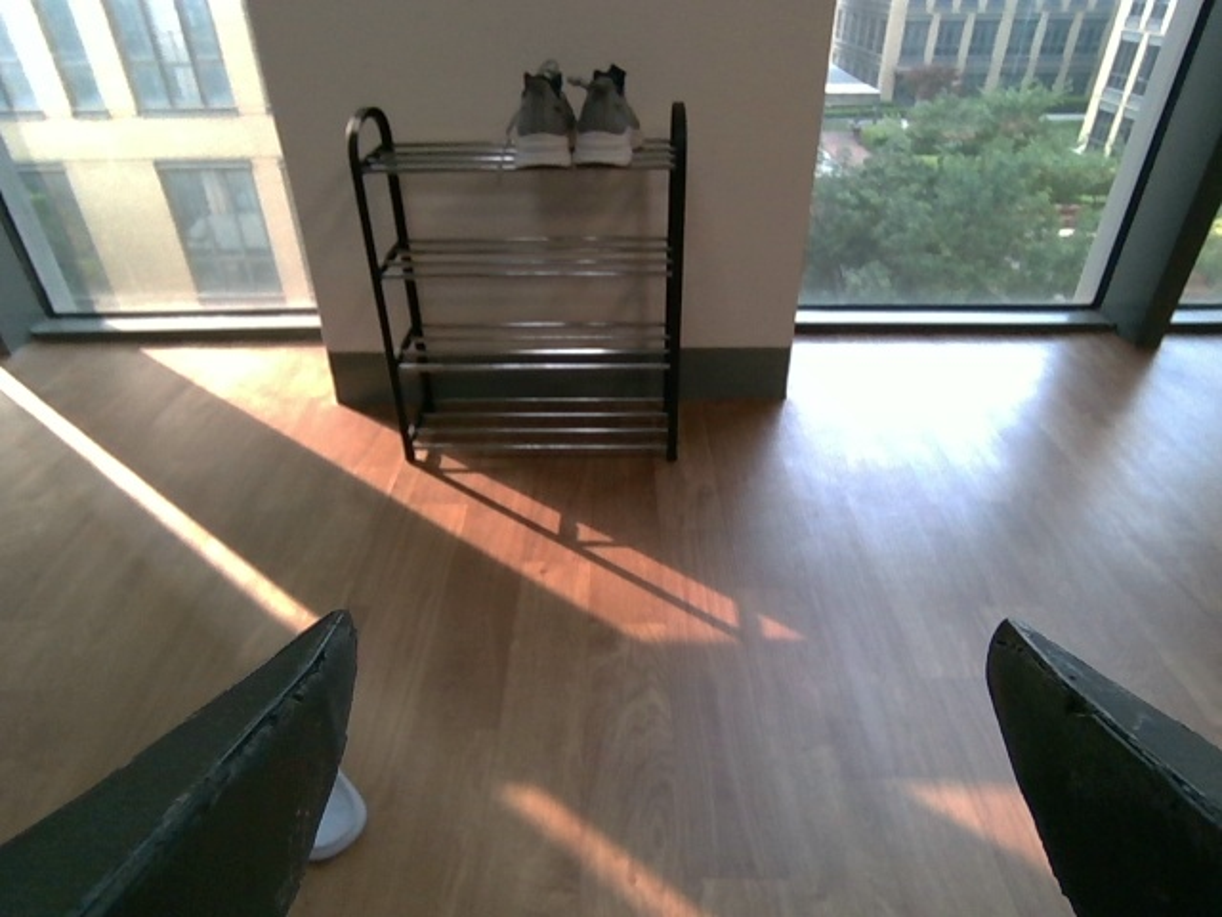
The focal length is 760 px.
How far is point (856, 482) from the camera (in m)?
1.22
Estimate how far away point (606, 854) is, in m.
0.72
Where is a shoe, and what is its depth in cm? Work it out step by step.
Position in the image: (608, 128)
Edges: (604, 72), (608, 163)
Apparent span = sqrt((608 - 604)**2 + (163 - 72)**2) = 91 px
Actual span ~ 11.5 cm
Depth = focal length * actual span / apparent span = 760 * 11.5 / 91 = 96.0 cm
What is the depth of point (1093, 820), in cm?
8.0
